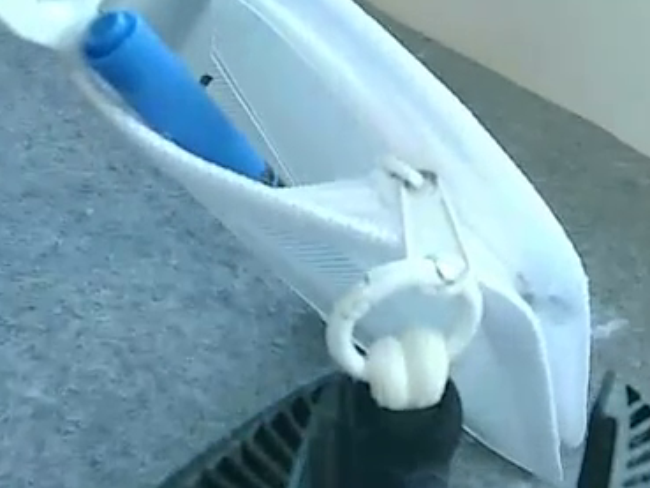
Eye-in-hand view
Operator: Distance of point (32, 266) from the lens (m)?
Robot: 0.36
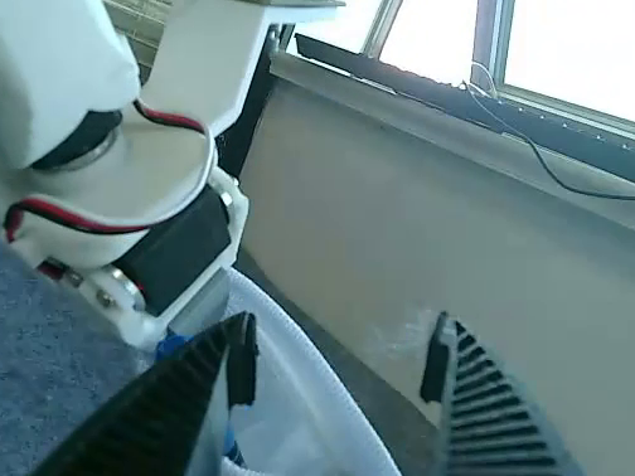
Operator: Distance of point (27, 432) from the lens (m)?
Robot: 0.34
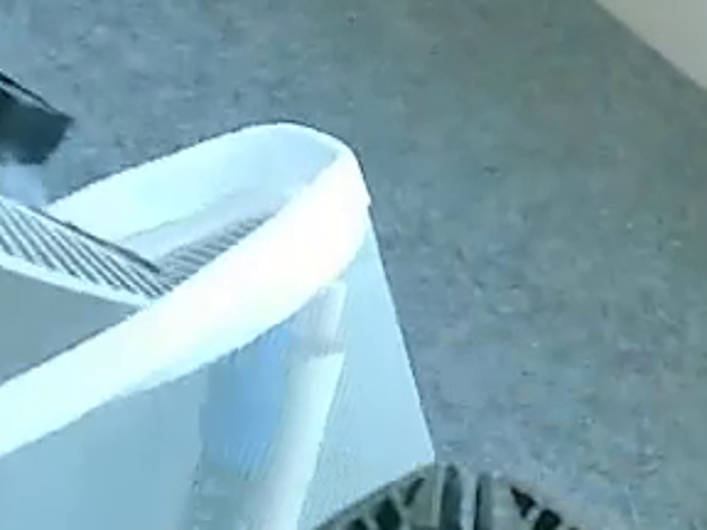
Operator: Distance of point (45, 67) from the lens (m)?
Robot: 0.52
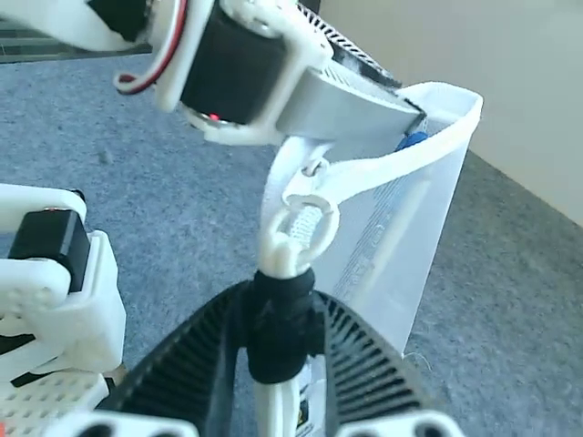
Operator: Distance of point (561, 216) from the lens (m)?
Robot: 0.51
